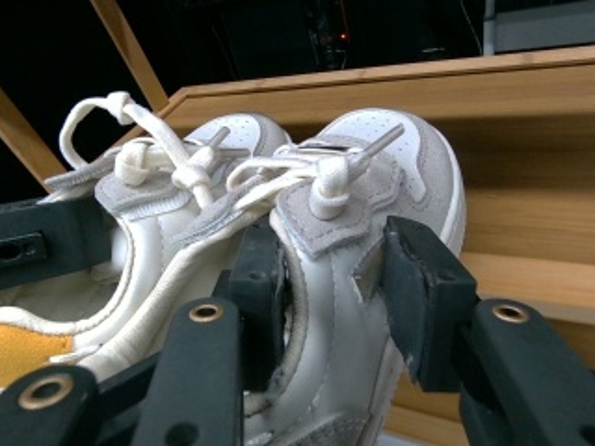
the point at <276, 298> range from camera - 79 mm.
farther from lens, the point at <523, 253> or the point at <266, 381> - The point at <523, 253>.
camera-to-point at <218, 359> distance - 61 mm.
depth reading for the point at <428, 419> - 295 mm.
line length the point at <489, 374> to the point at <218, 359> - 42 mm.
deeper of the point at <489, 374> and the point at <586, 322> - The point at <586, 322>.
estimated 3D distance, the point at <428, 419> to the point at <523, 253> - 183 mm.
